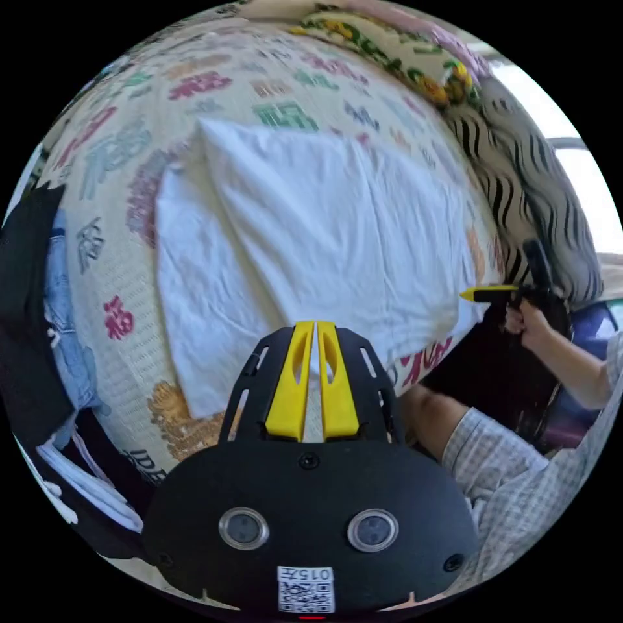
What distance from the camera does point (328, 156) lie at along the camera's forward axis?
200 mm

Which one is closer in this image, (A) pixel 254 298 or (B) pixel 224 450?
(B) pixel 224 450

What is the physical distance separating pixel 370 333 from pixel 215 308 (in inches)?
7.56

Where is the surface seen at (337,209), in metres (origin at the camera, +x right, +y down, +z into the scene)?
(0.030, -0.137, 0.204)

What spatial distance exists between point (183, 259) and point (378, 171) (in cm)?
31.1

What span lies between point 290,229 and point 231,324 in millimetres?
120

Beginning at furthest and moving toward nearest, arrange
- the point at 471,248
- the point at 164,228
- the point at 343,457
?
the point at 471,248 → the point at 164,228 → the point at 343,457

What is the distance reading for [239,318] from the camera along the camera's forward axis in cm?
18.4

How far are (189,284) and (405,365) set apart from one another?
0.323 m

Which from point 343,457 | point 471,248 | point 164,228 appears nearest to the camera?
point 343,457

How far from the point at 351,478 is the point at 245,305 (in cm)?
17.7

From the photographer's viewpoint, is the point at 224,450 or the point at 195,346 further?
the point at 195,346

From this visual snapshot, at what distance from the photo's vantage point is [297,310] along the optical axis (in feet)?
0.637

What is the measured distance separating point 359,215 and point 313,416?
10.90 inches

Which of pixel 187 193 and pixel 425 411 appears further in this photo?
pixel 425 411

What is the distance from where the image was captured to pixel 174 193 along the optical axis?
0.467 feet

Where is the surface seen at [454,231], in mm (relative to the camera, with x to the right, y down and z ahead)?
(327, -202, 318)

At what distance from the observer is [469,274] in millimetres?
351

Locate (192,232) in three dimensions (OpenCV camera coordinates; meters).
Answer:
(-0.130, -0.093, 0.157)

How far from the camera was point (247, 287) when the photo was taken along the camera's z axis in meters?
0.183

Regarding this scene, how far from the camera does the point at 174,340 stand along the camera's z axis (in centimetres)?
16.1

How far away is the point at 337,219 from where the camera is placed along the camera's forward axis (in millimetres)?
204

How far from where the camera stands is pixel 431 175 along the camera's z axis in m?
0.288
